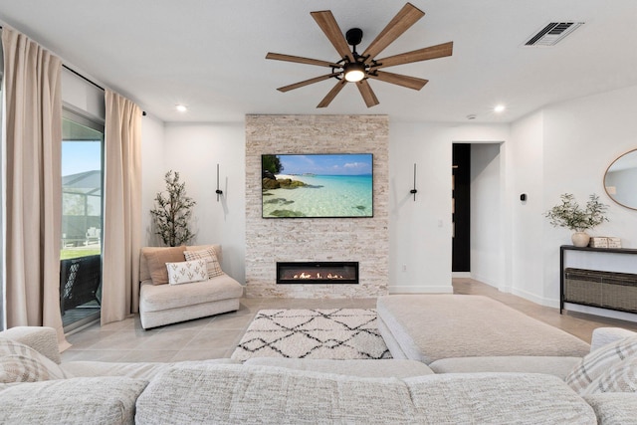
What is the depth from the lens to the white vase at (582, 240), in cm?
354.1
